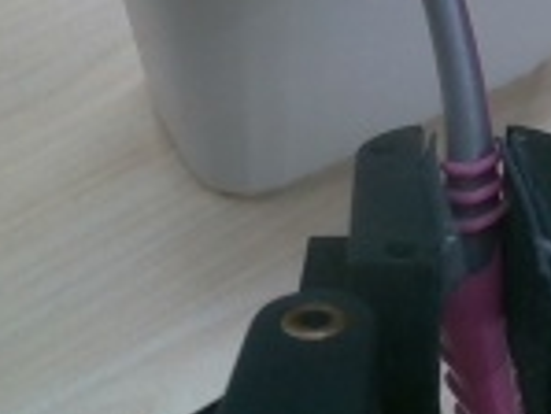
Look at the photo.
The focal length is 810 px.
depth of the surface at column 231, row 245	10 inches
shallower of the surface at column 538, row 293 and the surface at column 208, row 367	The surface at column 538, row 293
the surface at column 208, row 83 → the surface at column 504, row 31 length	4 inches
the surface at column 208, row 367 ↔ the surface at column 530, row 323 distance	6 inches
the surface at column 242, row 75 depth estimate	8 inches
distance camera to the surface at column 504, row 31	9 inches
